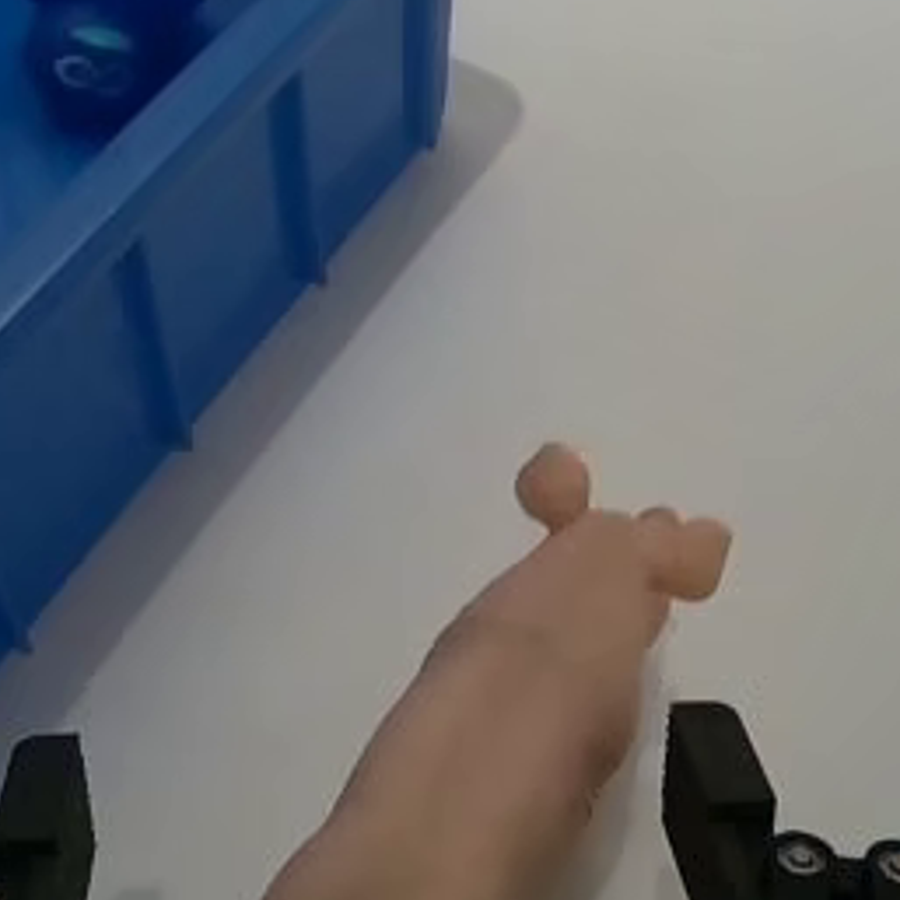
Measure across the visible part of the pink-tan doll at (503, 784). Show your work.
Physical span ≈ 2.9 cm
Endpoints: (384, 725), (594, 830)
Apparent span = √((594 - 384)² + (830 - 725)²) = 235 px
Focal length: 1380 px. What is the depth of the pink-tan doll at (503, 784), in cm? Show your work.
Depth = focal length · physical span / apparent span = 1380 · 2.9 / 235 = 17.0 cm
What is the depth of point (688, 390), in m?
0.258
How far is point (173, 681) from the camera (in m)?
0.222
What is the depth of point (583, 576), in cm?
18.1
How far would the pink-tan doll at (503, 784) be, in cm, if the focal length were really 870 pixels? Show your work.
Depth = focal length · physical span / apparent span = 870 · 2.9 / 235 = 10.7 cm
